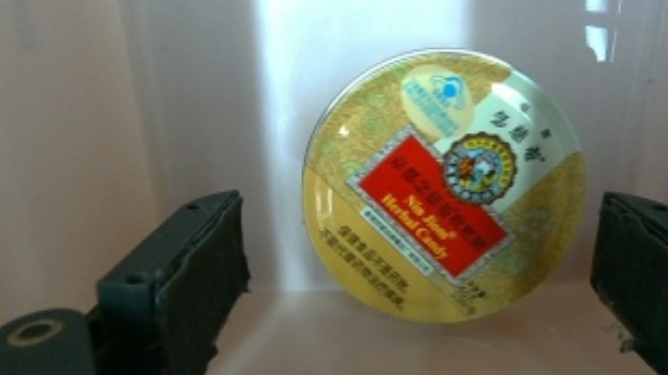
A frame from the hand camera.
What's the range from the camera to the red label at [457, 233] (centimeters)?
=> 11.5 centimeters.
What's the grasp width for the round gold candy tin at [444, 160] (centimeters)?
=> 6.6 centimeters.
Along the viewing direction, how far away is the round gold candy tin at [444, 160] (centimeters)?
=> 11.0 centimeters.
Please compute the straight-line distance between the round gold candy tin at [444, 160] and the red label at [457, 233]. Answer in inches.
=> 0.7 inches.
